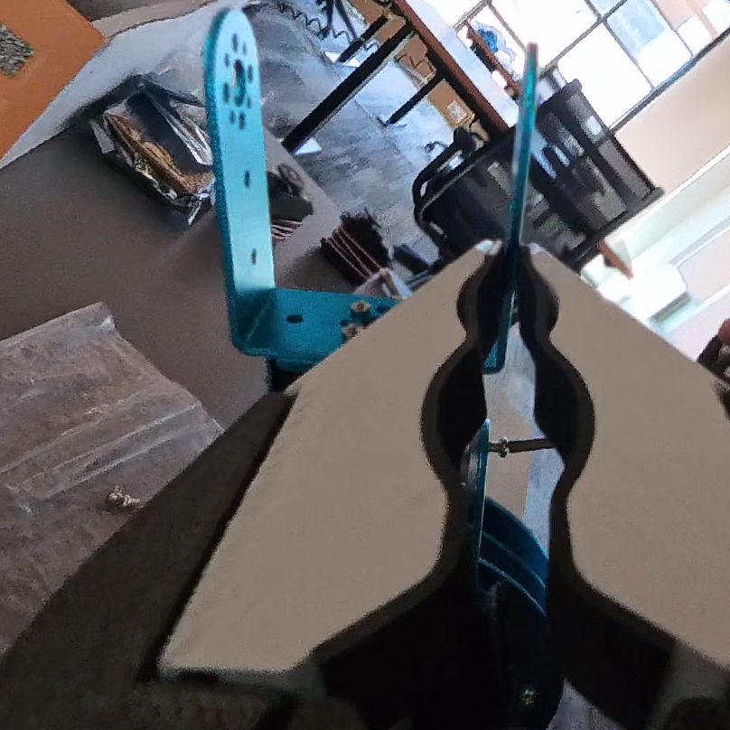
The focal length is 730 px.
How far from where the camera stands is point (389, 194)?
341.0 cm

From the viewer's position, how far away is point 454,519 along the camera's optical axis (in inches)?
3.07

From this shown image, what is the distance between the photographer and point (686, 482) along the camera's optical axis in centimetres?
7.6

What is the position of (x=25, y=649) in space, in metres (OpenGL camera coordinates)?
(-0.028, -0.025, -0.075)

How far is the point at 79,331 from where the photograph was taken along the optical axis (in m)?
0.34

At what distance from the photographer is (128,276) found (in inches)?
15.15

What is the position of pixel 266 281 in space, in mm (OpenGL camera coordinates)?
(-19, 19, -164)

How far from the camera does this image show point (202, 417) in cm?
35.8

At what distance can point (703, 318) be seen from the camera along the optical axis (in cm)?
406.7

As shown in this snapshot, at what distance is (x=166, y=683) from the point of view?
69 mm

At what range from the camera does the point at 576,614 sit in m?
0.07

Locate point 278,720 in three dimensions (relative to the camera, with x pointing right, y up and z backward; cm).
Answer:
(-0.6, -2.9, -6.5)
